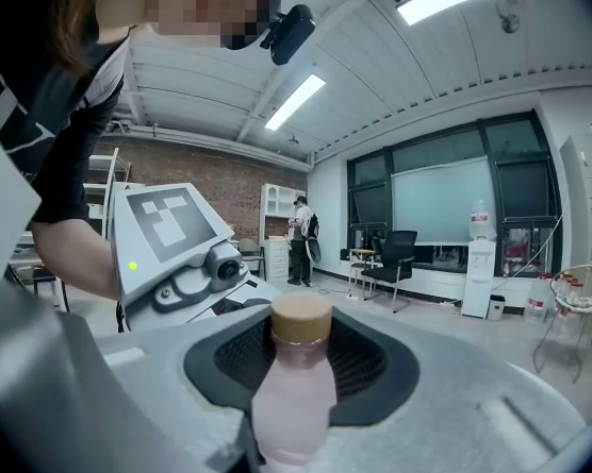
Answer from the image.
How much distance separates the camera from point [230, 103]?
1.98 meters
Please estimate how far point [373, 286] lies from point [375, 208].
1.44 meters
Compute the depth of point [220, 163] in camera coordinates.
2.90 meters
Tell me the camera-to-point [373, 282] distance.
2.43 meters
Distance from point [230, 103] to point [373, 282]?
3.69 meters
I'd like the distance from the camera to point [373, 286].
2.47 meters
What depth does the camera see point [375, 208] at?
2.84 meters
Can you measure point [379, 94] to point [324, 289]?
3.08 meters
